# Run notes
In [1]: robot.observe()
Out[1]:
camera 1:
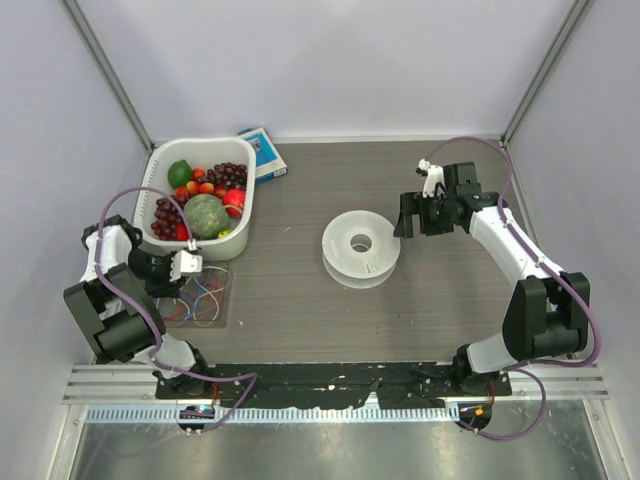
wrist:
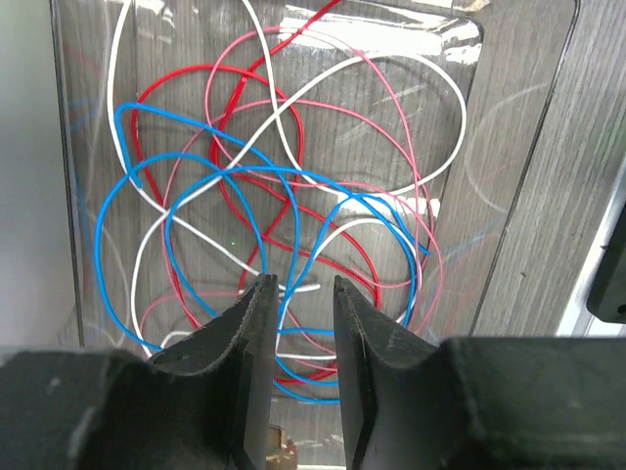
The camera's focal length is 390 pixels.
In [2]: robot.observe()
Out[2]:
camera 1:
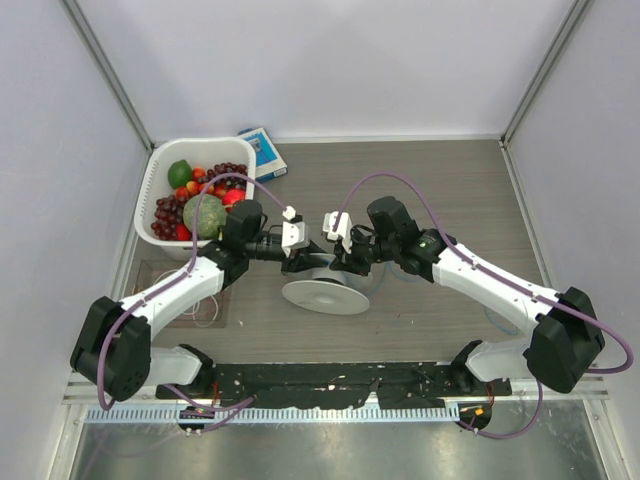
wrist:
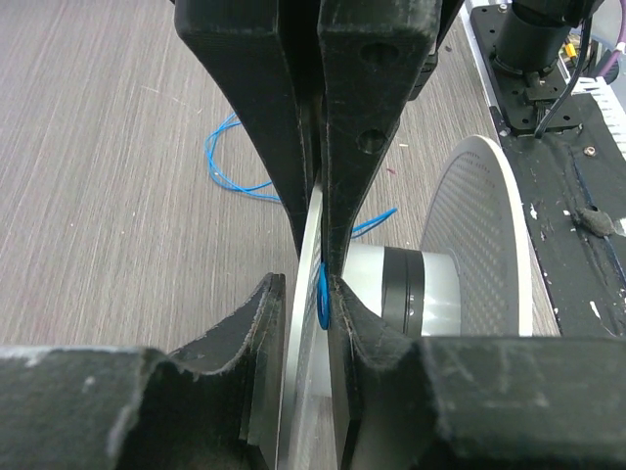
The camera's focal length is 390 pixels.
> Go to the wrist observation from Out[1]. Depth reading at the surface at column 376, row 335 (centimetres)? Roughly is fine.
It's roughly 9 centimeters from the lens.
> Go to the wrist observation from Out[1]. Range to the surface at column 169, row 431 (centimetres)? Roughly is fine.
It's roughly 4 centimeters from the lens.
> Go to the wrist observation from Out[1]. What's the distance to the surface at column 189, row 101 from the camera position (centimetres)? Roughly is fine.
I'd say 17 centimeters.
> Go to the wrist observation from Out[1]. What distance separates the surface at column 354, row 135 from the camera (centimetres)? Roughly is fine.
The surface at column 354, row 135 sits about 18 centimeters away.
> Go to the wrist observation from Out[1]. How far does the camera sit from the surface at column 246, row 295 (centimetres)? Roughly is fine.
The surface at column 246, row 295 sits about 12 centimeters away.
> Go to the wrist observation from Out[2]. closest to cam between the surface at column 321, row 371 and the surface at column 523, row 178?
The surface at column 321, row 371 is the nearer one.
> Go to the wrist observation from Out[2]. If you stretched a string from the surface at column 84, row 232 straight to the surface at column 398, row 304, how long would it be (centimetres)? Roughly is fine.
The distance is about 34 centimeters.
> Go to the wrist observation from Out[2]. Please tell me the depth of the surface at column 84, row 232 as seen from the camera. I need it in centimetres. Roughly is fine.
It's roughly 38 centimeters from the lens.
